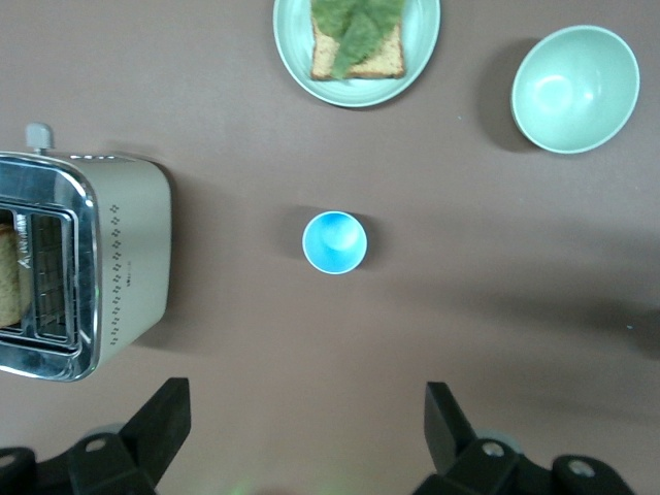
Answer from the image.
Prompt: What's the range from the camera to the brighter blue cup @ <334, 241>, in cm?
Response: Close to 55.9 cm.

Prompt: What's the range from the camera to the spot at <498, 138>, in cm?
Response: Close to 51.6 cm.

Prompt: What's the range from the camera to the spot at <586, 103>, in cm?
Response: Close to 48.3 cm.

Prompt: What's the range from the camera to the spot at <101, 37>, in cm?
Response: Close to 53.0 cm.

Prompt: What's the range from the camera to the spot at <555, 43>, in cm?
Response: Close to 45.1 cm.

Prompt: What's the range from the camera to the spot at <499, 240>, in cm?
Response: Close to 54.5 cm.

